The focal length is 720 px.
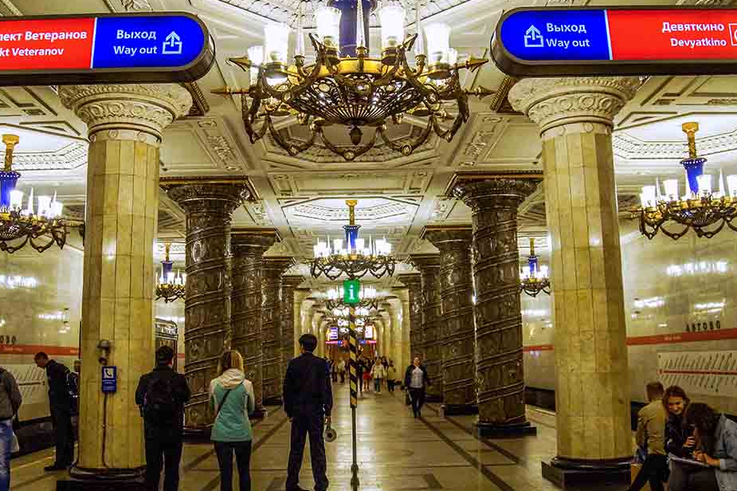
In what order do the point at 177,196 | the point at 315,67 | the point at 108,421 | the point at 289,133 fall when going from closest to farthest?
the point at 315,67, the point at 108,421, the point at 289,133, the point at 177,196

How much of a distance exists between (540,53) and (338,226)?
15293 millimetres

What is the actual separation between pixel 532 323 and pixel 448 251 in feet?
27.8

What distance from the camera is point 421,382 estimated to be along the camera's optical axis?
58.7 feet

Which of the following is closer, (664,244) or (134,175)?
(134,175)

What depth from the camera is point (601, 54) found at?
13.4 feet

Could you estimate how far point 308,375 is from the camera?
24.2 feet

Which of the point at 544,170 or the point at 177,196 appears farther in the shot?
the point at 177,196

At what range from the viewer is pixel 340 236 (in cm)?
2046

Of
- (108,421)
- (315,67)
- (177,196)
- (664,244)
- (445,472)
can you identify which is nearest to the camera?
(315,67)

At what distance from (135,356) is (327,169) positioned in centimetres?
596

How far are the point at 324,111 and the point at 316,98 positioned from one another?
155 millimetres

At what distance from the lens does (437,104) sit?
569 centimetres

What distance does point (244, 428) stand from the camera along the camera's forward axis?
636 cm

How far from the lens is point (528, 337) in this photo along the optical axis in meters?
25.9

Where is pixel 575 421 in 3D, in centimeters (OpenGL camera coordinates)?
(228, -193, -800)

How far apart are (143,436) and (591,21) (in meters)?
6.22

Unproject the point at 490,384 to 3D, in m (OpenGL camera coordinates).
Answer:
(2.17, -2.48, -12.94)

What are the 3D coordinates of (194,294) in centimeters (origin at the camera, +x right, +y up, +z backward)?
(-317, -89, -1309)

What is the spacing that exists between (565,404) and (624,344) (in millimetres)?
929

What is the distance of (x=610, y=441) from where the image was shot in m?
7.91

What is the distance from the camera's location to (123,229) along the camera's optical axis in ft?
26.2

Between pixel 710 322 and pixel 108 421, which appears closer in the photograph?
pixel 108 421
